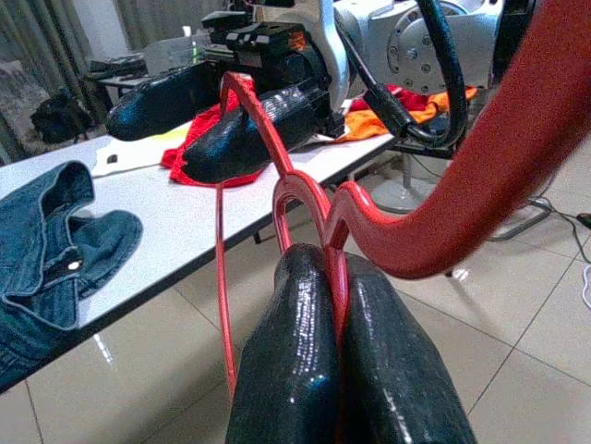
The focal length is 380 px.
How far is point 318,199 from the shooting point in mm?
84

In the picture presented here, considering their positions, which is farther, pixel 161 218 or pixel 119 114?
pixel 161 218

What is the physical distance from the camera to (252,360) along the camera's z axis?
0.206 ft

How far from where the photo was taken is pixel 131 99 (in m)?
0.185

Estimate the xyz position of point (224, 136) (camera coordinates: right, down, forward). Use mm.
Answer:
(-29, -33, 142)

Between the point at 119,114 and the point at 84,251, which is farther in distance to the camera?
the point at 84,251

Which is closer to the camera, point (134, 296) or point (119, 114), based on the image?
point (119, 114)

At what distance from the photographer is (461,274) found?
1.341 m

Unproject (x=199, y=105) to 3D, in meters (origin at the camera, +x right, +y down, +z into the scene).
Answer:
(-0.058, -0.066, 0.213)

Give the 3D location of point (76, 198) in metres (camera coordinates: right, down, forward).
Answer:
(-0.310, -0.032, 0.509)

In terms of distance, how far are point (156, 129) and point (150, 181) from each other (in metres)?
0.464

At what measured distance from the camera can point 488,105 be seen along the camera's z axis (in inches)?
2.19

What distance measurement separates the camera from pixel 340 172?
58.2 cm

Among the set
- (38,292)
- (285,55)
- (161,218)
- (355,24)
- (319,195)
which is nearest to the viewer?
(319,195)

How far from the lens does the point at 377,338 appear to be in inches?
2.42

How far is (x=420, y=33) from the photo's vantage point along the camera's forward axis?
207 mm

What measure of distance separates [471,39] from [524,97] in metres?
0.182

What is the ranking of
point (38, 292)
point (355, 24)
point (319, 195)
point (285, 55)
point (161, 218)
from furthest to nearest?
point (161, 218) > point (38, 292) > point (355, 24) > point (285, 55) > point (319, 195)

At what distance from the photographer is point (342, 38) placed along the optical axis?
0.196 meters

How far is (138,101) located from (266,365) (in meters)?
0.169

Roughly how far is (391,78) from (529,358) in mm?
1084

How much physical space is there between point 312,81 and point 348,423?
159 mm

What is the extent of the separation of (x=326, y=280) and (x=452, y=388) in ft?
0.093
